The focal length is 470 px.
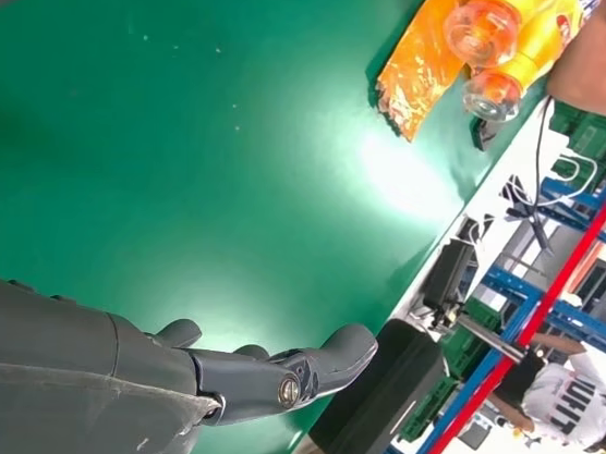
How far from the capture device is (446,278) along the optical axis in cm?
86.0

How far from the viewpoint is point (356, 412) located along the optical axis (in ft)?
2.554

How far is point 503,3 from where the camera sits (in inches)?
15.60

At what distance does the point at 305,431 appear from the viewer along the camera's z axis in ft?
2.600

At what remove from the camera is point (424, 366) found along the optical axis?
80.6 cm

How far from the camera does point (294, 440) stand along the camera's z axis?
2.564 ft

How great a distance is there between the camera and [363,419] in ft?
2.548

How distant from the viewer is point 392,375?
789 millimetres
